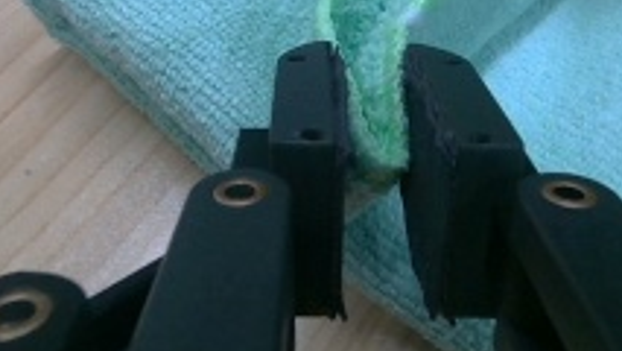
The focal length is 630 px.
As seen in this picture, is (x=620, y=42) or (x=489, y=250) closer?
(x=489, y=250)

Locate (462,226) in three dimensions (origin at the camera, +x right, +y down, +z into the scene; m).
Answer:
(0.018, 0.006, 0.077)

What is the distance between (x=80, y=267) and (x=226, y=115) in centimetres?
4.6

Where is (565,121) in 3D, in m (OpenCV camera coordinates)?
(0.048, -0.010, 0.118)

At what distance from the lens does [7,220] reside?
5.16 inches

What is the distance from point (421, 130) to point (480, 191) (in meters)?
0.015

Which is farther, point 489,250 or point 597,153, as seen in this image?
point 597,153

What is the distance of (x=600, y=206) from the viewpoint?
0.065 meters

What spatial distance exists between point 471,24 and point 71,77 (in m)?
0.092

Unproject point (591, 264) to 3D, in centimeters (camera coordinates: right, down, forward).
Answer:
(2.5, 0.8, 5.7)

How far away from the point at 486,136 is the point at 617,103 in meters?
0.059

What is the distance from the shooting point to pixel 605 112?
0.118 meters

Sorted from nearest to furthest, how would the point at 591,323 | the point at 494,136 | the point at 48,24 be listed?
the point at 591,323 → the point at 494,136 → the point at 48,24

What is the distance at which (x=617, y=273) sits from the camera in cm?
5.6

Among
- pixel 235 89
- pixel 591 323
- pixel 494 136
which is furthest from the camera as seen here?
pixel 235 89

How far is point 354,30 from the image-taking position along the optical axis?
0.107m

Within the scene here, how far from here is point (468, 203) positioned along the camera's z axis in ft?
0.248

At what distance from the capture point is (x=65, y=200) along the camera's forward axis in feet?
0.437

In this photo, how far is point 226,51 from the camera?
0.350 ft

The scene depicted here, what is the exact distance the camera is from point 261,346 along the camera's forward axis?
0.055 m

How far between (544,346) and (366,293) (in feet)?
0.156

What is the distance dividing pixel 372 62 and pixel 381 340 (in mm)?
52

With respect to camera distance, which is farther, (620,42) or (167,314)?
(620,42)
